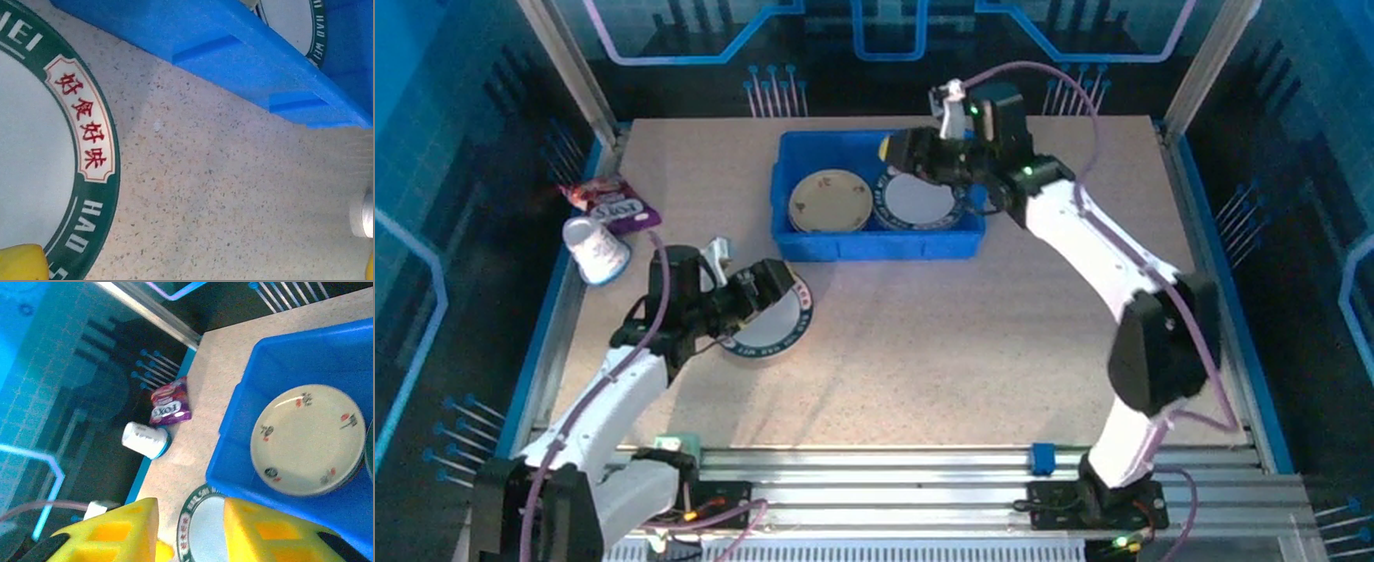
In this image, the plate at column 11, row 154 sits on the gripper's left.
Depth-wise, along the approach, the plate at column 11, row 154 lies in front of the fingers by 79 millimeters.
